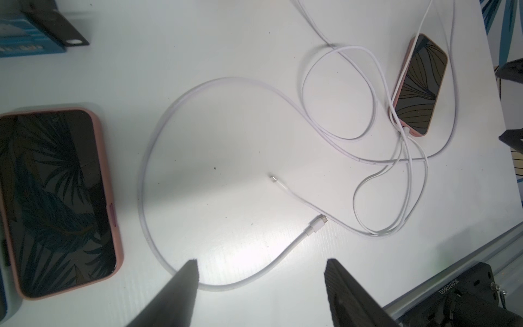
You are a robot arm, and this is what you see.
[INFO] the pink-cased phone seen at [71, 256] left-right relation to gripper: left
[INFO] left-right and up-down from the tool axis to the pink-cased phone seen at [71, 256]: left: 16.9 cm, down: 5.5 cm
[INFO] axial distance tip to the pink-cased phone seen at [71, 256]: 4.8 cm
